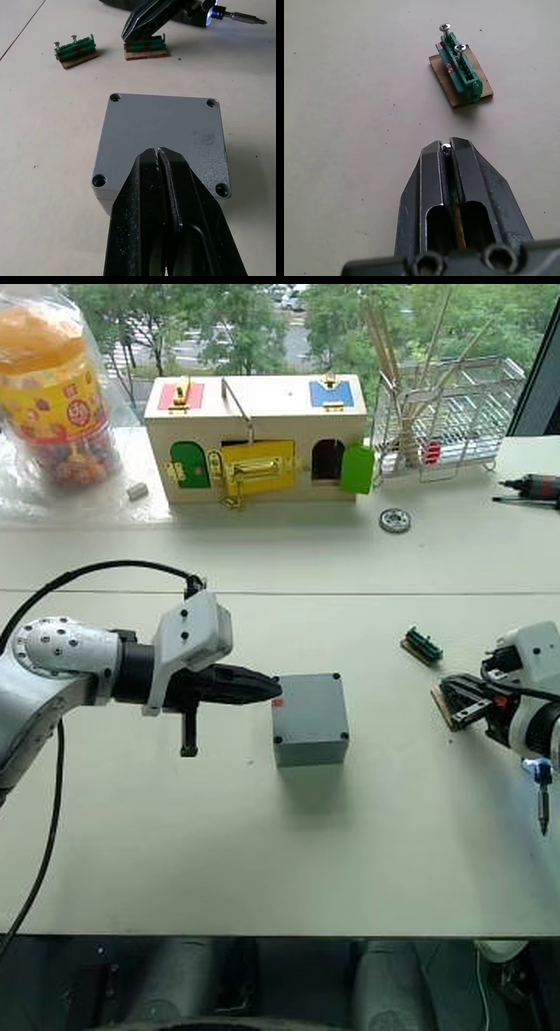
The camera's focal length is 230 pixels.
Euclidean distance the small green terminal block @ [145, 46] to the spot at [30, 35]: 16cm
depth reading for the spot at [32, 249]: 15cm
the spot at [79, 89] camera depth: 24cm
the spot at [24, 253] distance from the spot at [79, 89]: 16cm
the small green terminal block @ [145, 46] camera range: 26cm
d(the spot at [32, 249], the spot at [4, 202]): 5cm
